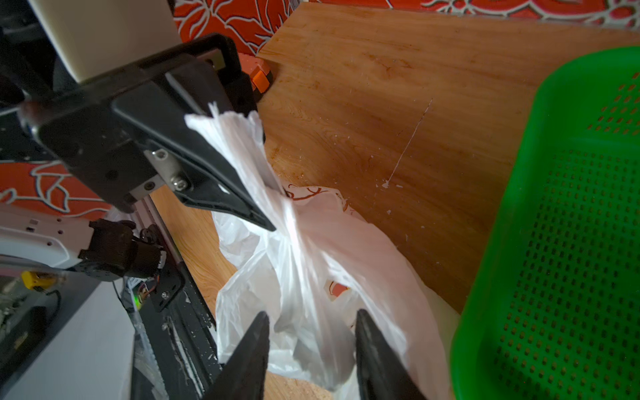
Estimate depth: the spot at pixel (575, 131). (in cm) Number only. 28.0
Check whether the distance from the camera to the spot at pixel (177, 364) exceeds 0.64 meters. no
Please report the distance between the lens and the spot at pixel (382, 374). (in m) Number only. 0.065
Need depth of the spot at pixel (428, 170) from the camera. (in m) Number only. 0.347
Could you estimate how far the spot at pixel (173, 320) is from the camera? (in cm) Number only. 41.4
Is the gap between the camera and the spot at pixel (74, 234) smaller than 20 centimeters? no
